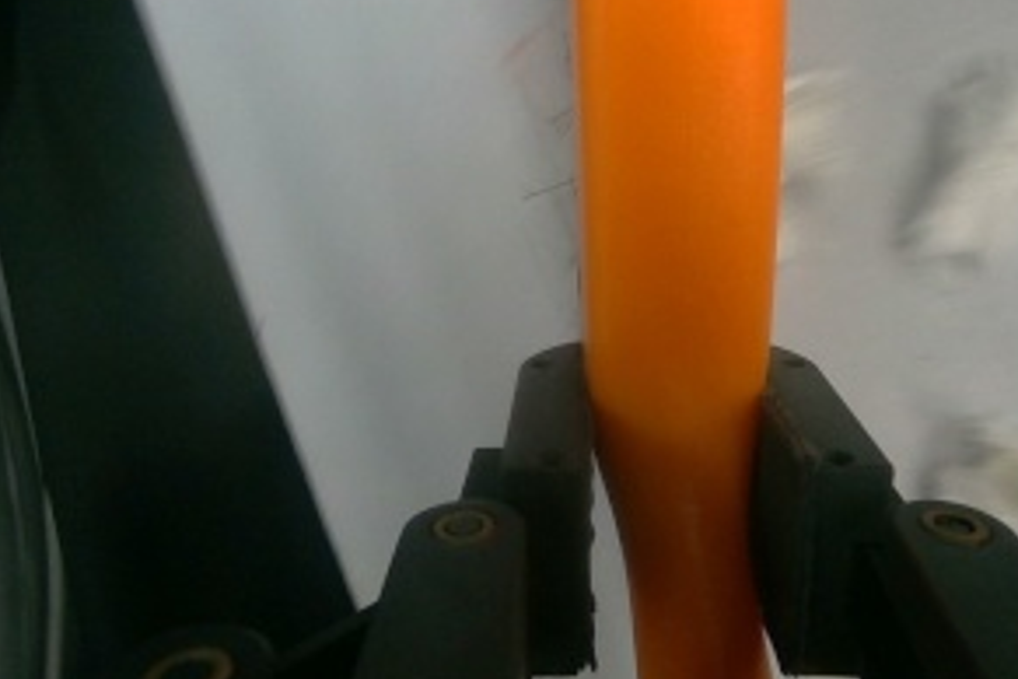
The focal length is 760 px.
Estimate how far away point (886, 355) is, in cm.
16.0
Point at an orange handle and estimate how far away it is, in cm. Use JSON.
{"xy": [680, 5], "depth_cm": 7.9}
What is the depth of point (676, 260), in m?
0.086
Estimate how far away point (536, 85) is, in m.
0.171
